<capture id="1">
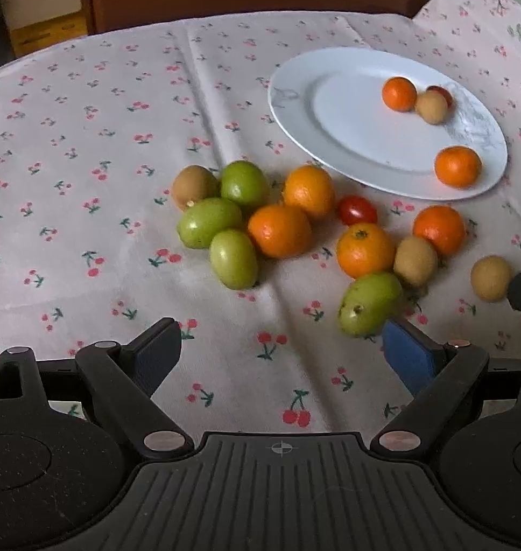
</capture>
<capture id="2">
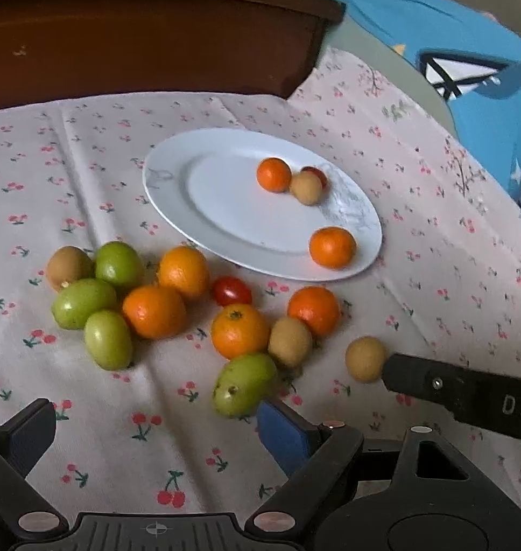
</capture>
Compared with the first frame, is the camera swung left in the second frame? no
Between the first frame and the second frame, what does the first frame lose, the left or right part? right
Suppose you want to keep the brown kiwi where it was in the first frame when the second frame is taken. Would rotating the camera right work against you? yes
